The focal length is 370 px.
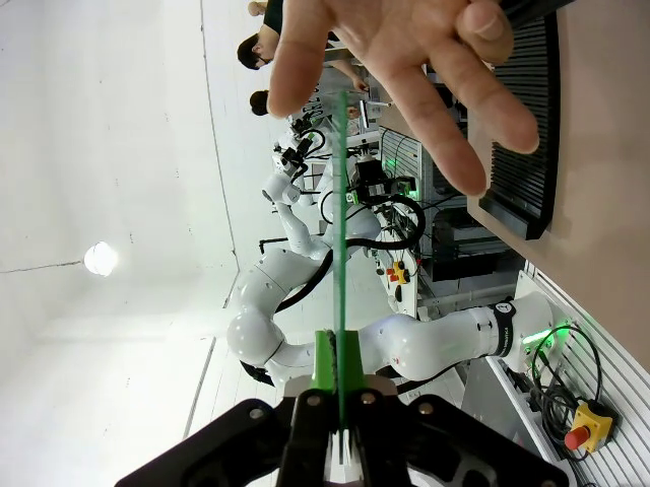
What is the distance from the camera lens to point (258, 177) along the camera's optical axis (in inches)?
195.77

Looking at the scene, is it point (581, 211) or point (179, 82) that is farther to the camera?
point (179, 82)

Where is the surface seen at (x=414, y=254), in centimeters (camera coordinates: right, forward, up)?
(46.9, 189.1, -1.2)

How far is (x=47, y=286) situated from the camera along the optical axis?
14.342ft

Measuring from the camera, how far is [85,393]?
3119mm

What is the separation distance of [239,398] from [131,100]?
3.976 m

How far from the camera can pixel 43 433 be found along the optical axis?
2.504m

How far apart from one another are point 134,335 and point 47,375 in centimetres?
130.8

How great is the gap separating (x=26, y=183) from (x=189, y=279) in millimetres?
2958

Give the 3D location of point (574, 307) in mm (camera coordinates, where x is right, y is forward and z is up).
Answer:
(520, 635, -117)

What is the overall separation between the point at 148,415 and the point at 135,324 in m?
1.660

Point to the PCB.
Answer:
(337, 253)

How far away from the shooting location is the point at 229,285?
5190 millimetres

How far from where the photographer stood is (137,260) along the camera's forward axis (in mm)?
5139

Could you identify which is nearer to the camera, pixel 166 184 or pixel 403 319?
pixel 403 319

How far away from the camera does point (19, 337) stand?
147.78 inches

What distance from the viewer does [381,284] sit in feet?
15.948
